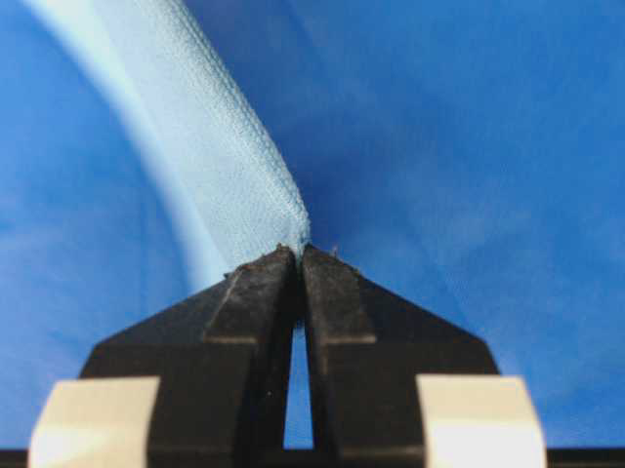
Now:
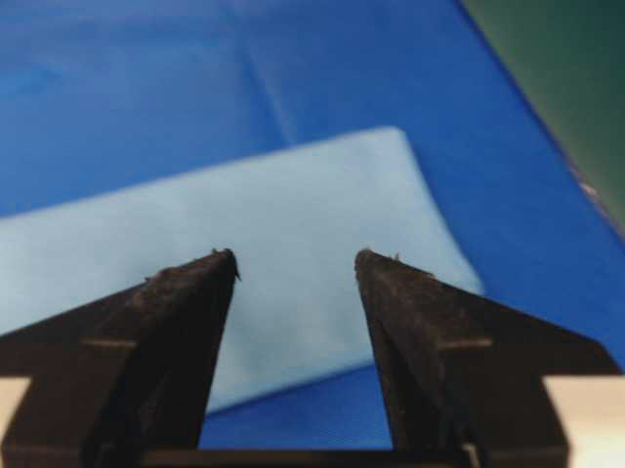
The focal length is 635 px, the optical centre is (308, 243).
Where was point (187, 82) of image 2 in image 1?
out of view
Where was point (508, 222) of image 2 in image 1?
out of view
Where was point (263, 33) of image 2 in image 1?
out of view
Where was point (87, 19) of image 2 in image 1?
out of view
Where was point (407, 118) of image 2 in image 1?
out of view
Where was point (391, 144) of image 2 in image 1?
out of view
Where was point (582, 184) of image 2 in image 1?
out of view
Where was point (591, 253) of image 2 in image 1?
out of view
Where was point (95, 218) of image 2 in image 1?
out of view
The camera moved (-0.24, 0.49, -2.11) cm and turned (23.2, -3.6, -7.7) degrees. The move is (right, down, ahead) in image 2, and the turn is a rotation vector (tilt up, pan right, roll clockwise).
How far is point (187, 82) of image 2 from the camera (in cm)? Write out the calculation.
In image 1: out of view, so can't triangulate
Depth by eye ≈ 44.8 cm
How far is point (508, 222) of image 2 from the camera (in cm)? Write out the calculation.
In image 1: out of view, so can't triangulate
Depth by eye ≈ 38.0 cm
